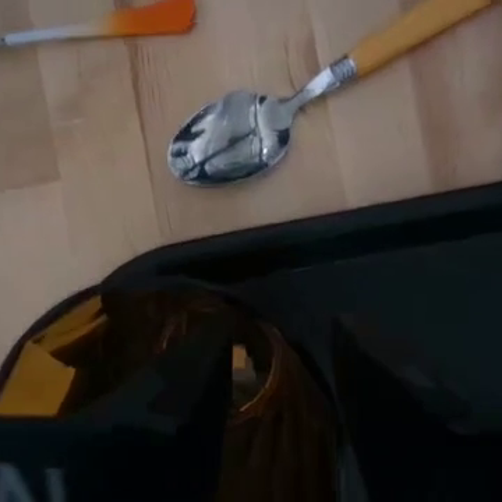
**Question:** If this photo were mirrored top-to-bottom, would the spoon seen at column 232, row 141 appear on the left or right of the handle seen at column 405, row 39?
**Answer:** Left

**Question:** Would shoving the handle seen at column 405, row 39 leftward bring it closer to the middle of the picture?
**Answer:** Yes

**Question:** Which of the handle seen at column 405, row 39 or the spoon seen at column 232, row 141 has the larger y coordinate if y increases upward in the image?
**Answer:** The handle

